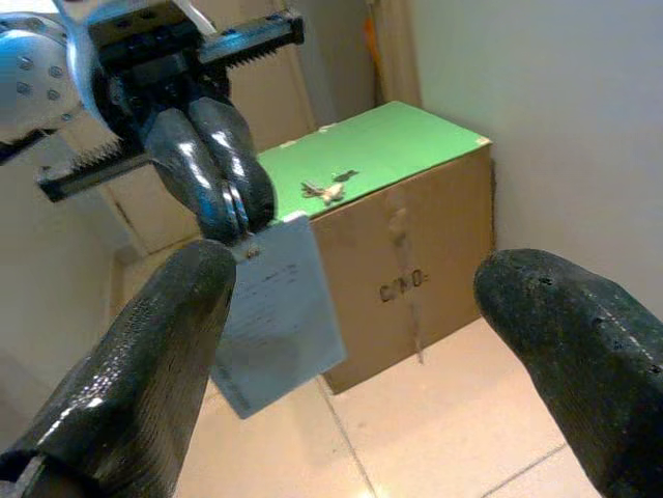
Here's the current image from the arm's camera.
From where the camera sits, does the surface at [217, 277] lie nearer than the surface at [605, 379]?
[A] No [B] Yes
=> A
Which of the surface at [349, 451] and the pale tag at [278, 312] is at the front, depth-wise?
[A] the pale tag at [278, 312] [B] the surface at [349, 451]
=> A
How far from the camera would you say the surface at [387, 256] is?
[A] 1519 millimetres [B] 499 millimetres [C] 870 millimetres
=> C
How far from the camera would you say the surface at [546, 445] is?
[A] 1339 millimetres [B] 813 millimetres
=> B
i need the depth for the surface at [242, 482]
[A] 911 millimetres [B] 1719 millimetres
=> A
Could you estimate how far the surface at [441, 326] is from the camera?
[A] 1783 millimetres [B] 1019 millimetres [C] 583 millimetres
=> B
